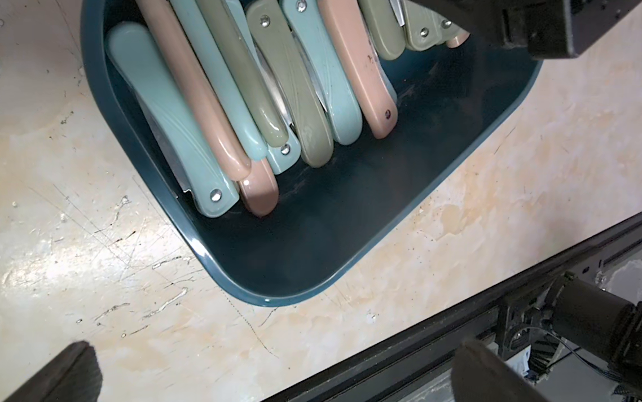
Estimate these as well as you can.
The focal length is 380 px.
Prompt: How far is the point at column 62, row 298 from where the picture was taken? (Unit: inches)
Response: About 6.9 inches.

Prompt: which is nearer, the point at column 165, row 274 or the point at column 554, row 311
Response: The point at column 165, row 274 is nearer the lens.

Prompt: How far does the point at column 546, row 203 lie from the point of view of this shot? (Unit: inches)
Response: Its depth is about 17.5 inches.

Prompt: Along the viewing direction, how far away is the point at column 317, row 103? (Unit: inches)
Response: Somewhere near 8.4 inches.

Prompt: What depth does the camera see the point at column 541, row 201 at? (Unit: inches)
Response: About 17.2 inches.

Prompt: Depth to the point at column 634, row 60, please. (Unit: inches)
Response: It's 18.8 inches away.

